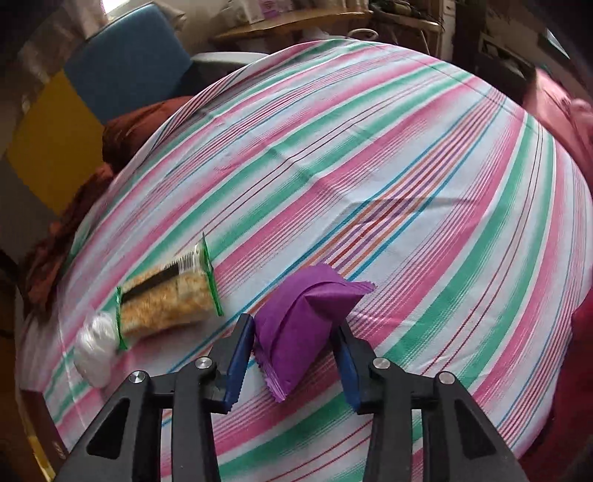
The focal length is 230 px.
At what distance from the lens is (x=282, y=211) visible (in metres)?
0.163

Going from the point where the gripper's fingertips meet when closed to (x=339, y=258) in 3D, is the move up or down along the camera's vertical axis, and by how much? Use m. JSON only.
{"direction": "up", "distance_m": 0.037}

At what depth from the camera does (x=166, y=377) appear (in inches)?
2.70

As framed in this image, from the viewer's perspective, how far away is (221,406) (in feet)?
0.203

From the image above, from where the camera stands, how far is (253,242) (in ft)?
0.522

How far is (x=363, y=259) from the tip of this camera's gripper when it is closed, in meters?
0.057

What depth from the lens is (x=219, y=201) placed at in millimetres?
182

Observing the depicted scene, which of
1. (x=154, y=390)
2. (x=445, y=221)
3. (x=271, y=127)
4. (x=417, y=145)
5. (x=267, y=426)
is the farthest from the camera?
(x=271, y=127)

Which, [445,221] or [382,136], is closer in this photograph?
[445,221]

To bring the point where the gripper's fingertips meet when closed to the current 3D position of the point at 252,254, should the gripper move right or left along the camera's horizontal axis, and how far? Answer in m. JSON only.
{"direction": "left", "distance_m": 0.028}

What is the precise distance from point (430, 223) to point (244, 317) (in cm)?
13.2

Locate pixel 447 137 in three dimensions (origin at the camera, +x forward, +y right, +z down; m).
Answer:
(0.158, 0.150, -0.117)

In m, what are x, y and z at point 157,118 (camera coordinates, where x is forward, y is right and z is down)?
(0.346, -0.278, -0.292)

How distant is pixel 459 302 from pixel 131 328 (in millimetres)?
225

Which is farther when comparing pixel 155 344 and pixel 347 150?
pixel 347 150

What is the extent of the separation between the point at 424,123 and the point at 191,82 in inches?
30.46

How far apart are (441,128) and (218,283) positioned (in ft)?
0.821

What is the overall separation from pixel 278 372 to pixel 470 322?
11.5 cm

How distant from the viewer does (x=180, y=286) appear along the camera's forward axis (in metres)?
0.136

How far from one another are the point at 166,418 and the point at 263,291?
0.417 feet

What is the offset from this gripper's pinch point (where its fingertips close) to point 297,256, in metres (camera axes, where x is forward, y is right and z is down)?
(0.018, 0.003, -0.038)

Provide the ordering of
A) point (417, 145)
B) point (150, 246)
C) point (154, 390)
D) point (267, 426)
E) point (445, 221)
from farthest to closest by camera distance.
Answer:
1. point (150, 246)
2. point (417, 145)
3. point (445, 221)
4. point (267, 426)
5. point (154, 390)

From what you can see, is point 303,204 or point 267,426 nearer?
point 267,426

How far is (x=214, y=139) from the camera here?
22.0 cm

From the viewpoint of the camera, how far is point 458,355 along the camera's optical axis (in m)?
0.098

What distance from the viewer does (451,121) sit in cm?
16.5

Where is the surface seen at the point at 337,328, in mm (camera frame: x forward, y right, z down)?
(102, 22, 33)
